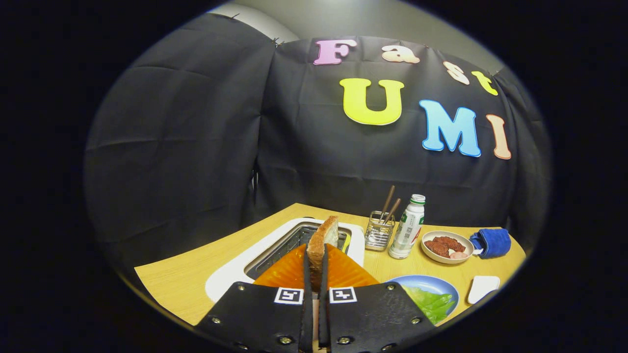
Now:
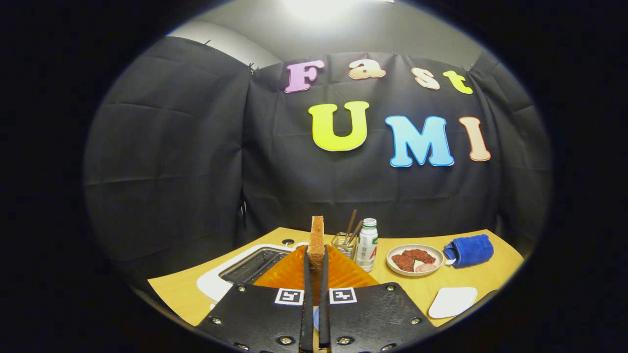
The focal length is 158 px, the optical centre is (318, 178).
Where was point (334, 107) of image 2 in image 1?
[368, 82]
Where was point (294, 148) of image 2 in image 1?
[322, 118]
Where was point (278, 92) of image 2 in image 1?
[306, 64]
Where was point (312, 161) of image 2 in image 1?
[340, 133]
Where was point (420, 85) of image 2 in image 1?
[452, 77]
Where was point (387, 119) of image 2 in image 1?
[421, 102]
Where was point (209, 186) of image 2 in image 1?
[220, 153]
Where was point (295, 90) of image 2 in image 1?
[324, 63]
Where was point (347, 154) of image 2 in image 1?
[379, 129]
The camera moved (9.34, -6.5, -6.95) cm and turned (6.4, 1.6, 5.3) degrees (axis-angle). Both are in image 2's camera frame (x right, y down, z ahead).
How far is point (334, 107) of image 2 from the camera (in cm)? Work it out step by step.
Same point in image 1: (368, 82)
Lens distortion: too large to triangulate
Depth ≈ 72.2 cm
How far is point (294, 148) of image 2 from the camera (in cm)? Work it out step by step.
Same point in image 1: (322, 118)
Lens distortion: too large to triangulate
Depth ≈ 77.3 cm
